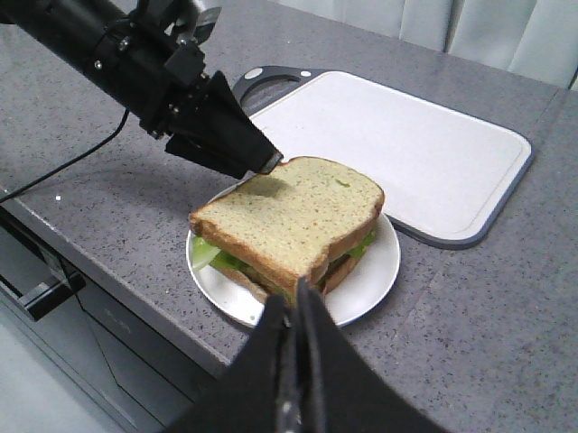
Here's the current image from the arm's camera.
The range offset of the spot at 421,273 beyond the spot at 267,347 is 30 centimeters.
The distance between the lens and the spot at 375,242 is 40 centimeters.
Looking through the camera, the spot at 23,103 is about 58 centimeters away.
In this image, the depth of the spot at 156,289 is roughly 37 centimeters.
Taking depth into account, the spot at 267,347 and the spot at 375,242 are 33 centimeters apart.
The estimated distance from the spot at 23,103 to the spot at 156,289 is 37 centimeters.
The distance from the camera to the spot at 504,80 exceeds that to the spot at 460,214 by 24 centimeters.
